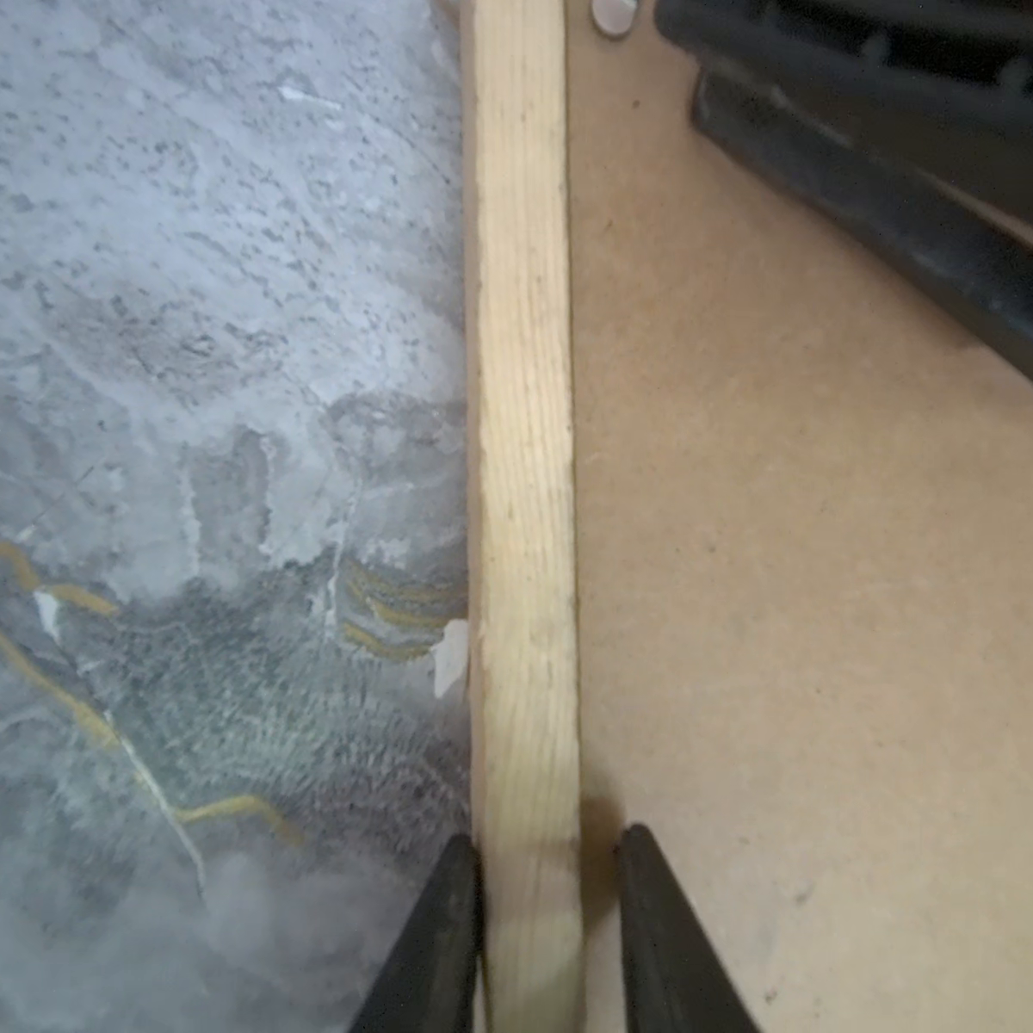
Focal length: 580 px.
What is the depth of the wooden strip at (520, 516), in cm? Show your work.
Physical span ≈ 1.6 cm
Edge pixels: (470, 517), (573, 515)
Span in pixels = √((573 − 470)² + (517 − 515)²) = 103 px
Depth = focal length × physical span / span in pixels = 580 × 1.6 / 103 = 9.0 cm
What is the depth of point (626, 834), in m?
0.091
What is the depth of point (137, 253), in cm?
9.3
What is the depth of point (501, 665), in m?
0.086
